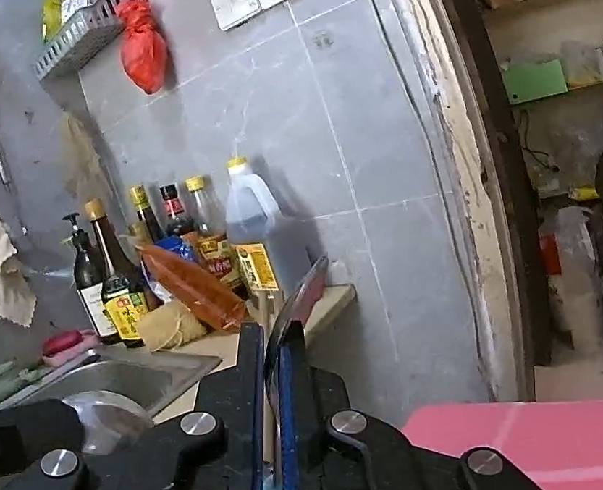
1. Say the depth of point (430, 288).
66.2 cm, roughly.
2. Which lies at the greater depth: point (572, 216) or point (138, 77)?
My answer is point (572, 216).
3. Quick sanity check: point (366, 237) more than 150 cm out from the camera?
No.
4. Estimate the distance between the camera and point (449, 285).
64.4 cm.
5. how far apart point (323, 452) and point (366, 237)
Best guess: 62.1 cm.
6. depth from camera for point (36, 174)
81.0 cm from the camera.
7. I'd like the distance from the camera to point (323, 452).
It's about 7.5 cm away.
8. Please estimate how far point (449, 285) lies from point (430, 288).
Looks like 3.2 cm.
